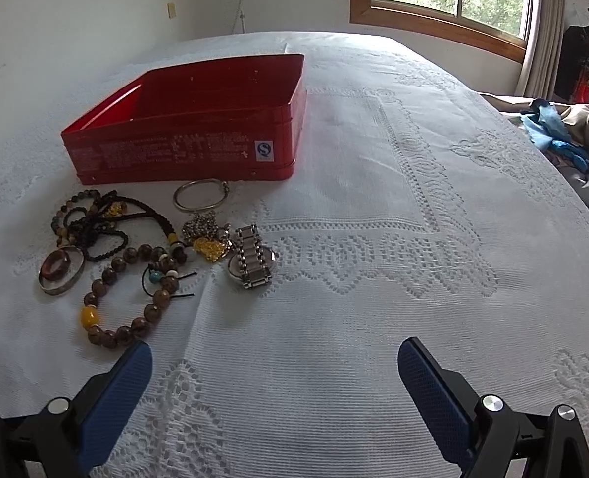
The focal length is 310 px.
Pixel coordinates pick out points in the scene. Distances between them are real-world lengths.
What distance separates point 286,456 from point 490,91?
8.644ft

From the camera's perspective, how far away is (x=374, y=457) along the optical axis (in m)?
0.112

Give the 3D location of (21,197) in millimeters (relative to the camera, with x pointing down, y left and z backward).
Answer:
(-63, 365, -284)

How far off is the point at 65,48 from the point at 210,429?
0.964 meters

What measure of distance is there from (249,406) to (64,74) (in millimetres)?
927

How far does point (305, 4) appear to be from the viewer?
1514mm

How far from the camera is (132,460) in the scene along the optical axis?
0.105 metres

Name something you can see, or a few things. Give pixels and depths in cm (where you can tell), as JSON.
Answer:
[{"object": "metal watch", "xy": [251, 257], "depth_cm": 18.1}, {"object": "thin silver hoop", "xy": [199, 195]}, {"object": "white lace cloth", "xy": [325, 312]}]

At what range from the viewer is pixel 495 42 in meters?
1.574

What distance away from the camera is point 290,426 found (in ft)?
0.408

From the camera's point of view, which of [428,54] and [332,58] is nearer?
[332,58]

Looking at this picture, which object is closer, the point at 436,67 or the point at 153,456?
the point at 153,456

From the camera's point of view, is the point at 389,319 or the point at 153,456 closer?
the point at 153,456

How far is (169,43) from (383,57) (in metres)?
1.003

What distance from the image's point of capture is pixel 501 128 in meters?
0.388

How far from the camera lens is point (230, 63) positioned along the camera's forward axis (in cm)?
38.9

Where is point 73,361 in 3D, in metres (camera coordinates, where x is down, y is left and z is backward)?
(0.075, 0.136, -0.141)

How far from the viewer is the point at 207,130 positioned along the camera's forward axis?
23.4 centimetres
